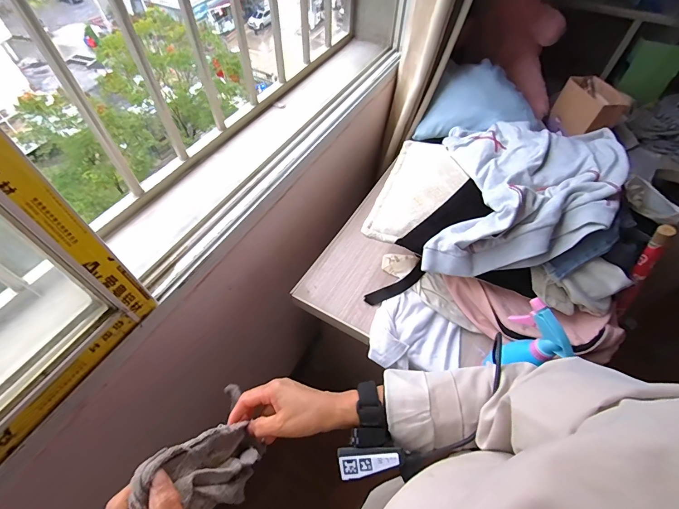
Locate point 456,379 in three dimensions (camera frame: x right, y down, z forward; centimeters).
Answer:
(13.1, 14.0, 38.4)

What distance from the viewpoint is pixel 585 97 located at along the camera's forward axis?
0.884 m

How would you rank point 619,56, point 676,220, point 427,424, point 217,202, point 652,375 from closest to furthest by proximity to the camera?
point 427,424, point 217,202, point 676,220, point 619,56, point 652,375

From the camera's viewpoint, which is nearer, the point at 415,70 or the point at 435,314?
the point at 435,314

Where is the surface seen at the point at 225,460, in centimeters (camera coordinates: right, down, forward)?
(-11.9, 21.5, 35.6)

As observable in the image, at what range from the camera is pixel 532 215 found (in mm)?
573

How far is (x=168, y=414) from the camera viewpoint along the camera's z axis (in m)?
0.596

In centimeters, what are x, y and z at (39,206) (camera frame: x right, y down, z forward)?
(-27.6, -4.4, 31.5)

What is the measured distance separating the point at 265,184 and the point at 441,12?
54.0 cm

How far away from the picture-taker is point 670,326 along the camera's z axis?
1730mm

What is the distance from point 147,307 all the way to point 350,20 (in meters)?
1.014

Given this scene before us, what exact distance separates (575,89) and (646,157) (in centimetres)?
30.8

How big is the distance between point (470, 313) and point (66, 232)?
61.0cm

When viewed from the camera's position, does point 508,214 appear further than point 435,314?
No

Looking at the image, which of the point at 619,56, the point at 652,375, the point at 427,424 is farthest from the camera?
the point at 652,375

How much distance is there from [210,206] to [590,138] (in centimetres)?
78.4

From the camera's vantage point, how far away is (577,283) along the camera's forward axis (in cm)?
59.8

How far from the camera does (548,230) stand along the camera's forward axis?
1.806ft

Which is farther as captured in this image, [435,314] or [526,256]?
[435,314]

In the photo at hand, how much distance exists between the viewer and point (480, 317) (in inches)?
24.78

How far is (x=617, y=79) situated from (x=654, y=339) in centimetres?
142.3

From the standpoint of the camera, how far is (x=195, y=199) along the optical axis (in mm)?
658

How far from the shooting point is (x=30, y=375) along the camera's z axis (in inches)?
15.95
